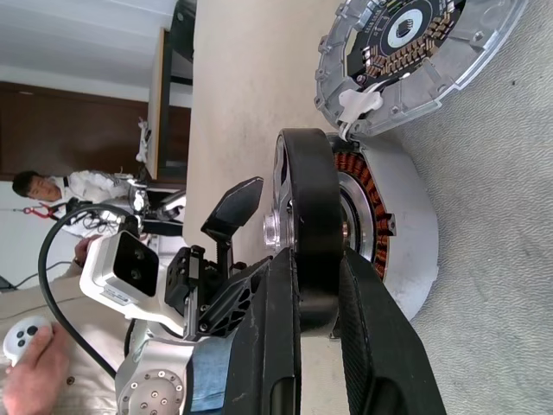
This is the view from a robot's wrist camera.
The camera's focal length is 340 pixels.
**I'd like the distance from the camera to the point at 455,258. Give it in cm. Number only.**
12.4

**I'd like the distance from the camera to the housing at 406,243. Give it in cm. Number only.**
12.6

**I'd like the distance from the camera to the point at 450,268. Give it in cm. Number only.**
12.5

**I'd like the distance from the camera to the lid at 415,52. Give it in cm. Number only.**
12.3

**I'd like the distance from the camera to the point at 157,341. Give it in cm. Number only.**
27.0

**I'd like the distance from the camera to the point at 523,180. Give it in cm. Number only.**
10.5

